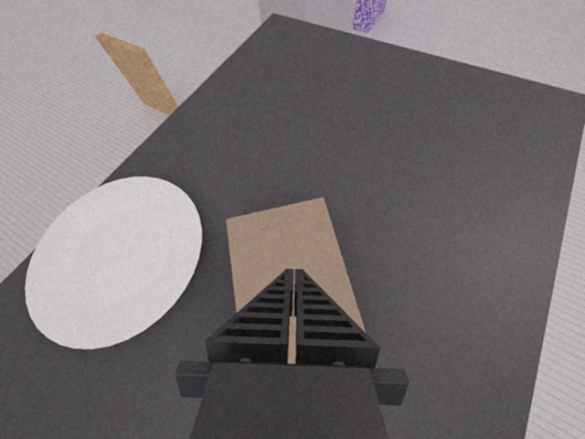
What advance is still needed to bring the fingertips level with the plate @ (113, 262)? Roughly is fine. Spell it out.
Six inches.
What is the two-direction offset between the gripper axis and the spot at pixel (121, 364)? Roughly is fine. Spell it out.
Left by eight inches, then down by seven inches.
distance left right from fingers to the plate @ (113, 262)? Roughly is fine. Spell it out.
Left by ten inches.
lateral/vertical alignment correction for the spot at pixel (303, 143)
Roughly is fine. Spell it out.
Right by zero inches, then up by two inches.
Along the line the hand is pointing, how far ahead of the fingertips does the spot at pixel (303, 143) lie? Roughly is fine. Spell it out.
Twelve inches.
Please estimate how far the spot at pixel (287, 229) lies ahead of the gripper tips along its pointing axis. Roughly is fine. Spell it out.
Five inches.
